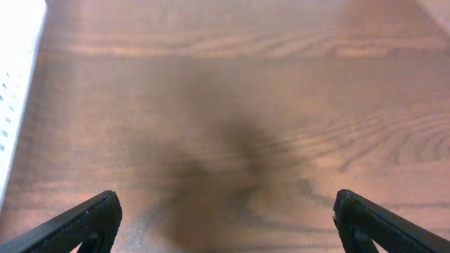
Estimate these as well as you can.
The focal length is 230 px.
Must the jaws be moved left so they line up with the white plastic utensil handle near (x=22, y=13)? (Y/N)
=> Y
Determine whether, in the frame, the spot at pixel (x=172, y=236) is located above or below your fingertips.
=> below
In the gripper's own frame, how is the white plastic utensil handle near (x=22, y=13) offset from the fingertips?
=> 22.9 centimetres to the left, 8.1 centimetres up, 21.4 centimetres forward
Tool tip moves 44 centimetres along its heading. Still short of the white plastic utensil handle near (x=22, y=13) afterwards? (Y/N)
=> N
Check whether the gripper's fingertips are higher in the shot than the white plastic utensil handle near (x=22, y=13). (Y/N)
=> N
